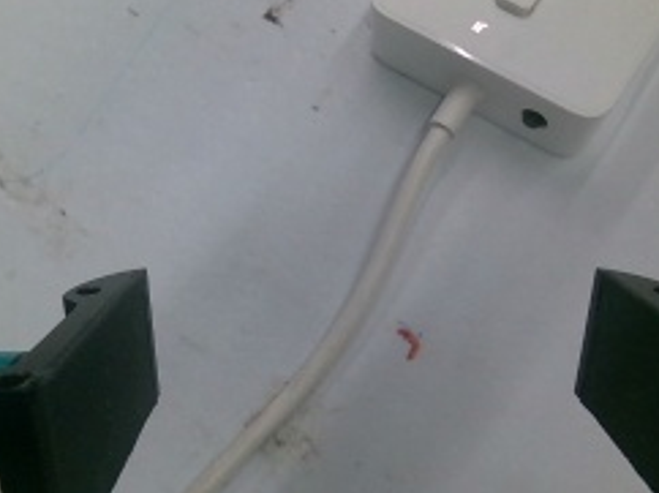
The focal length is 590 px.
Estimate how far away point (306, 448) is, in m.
0.197
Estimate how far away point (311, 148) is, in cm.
21.7
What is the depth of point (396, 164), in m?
0.211
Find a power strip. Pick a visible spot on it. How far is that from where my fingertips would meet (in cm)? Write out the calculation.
Where the fingertips would meet: pixel (366, 339), depth ≈ 11.4 cm
Power strip: pixel (545, 36), depth ≈ 18.3 cm
Forward = object depth - fingertip depth = 18.3 - 11.4 = 6.9 cm
Right of the fingertips ≈ 6.2 cm
Down from the fingertips ≈ -8.9 cm
Distance = sqrt(forward^2 + right^2 + down^2) = sqrt(6.9^2 + 6.2^2 + (-8.9)^2) = 12.9 cm
